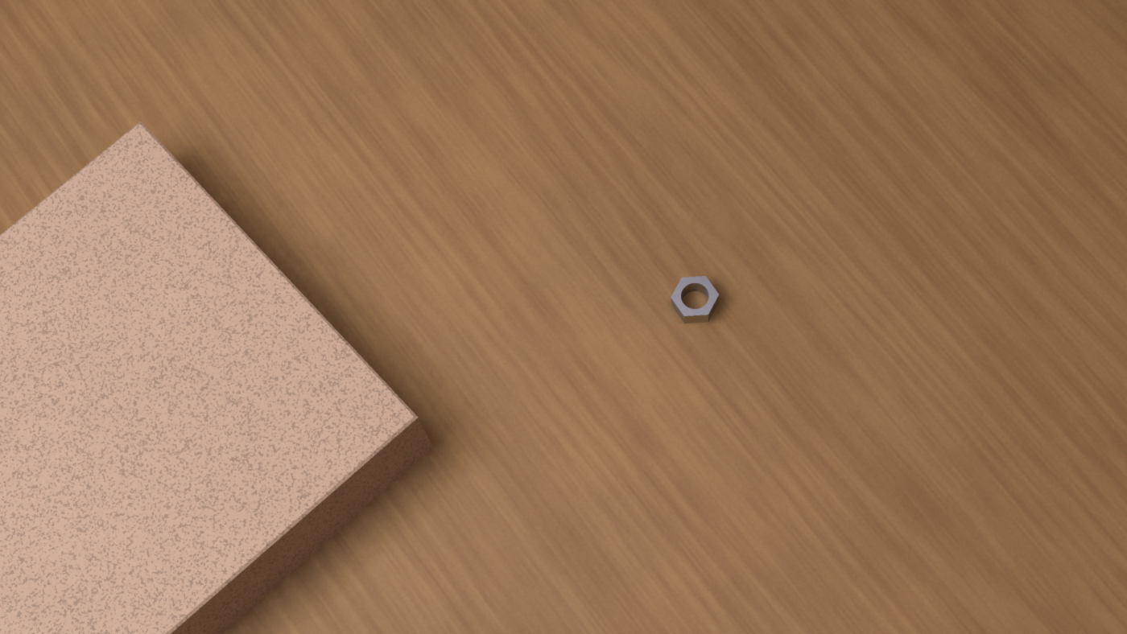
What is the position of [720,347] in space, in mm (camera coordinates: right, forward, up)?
(48, 594, -10)

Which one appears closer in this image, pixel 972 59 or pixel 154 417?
pixel 154 417

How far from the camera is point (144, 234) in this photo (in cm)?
58.9

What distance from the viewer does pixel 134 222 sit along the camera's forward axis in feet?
1.937

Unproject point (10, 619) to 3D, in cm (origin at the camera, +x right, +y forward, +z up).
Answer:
(-15.7, 54.9, -8.6)

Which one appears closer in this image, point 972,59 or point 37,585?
point 37,585

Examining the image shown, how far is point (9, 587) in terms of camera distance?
1.812 feet

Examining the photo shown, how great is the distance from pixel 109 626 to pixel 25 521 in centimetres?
4.1

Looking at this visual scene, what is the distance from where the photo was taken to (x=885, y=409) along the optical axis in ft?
1.913

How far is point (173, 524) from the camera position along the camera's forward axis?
55.5 cm

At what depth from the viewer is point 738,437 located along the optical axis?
1.915 ft

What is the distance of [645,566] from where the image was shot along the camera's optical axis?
0.572 m

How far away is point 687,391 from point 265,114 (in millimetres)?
169

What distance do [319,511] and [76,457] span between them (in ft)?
0.241

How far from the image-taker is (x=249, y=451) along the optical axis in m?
0.561

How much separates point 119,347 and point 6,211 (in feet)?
0.282
